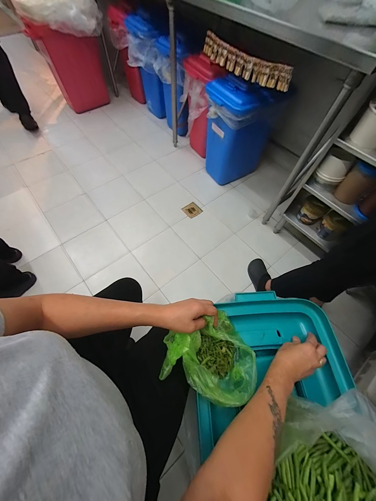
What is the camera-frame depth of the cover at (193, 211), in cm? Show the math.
Edges: (185, 214), (198, 206)
Actual size parallel to the image plane: about 10.7 cm
Apparent size = sqrt((198 - 185)^2 + (214 - 206)^2) = 15 px
Focal length: about 200 px
Depth = focal length * actual size / apparent size = 200 * 10.7 / 15 = 142.7 cm
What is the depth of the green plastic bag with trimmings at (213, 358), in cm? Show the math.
Edges: (218, 310), (218, 405)
Actual size parallel to the image plane: about 19.7 cm
Apparent size = 405 - 310 = 95 px
Depth = focal length * actual size / apparent size = 200 * 19.7 / 95 = 41.5 cm
